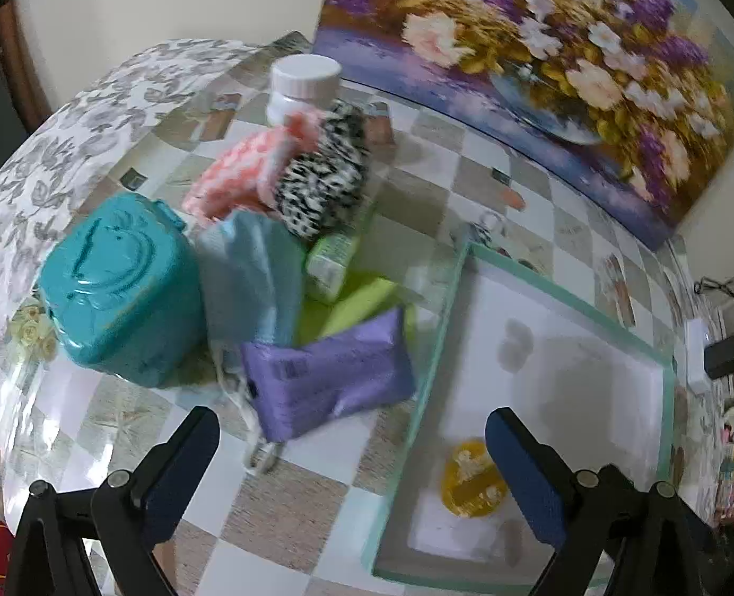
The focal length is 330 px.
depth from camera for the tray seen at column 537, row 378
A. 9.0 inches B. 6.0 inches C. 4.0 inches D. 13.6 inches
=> A.
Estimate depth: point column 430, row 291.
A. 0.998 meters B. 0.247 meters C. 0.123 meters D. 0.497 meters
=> B.
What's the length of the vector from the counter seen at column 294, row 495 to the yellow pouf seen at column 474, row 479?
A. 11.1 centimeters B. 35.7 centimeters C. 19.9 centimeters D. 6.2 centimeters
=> A.
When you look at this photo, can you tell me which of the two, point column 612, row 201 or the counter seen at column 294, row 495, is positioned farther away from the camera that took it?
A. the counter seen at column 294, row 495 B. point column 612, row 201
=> B.
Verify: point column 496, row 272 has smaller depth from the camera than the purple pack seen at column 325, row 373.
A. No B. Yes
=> A.
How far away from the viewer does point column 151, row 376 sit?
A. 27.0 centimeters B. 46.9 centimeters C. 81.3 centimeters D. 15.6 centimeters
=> D.
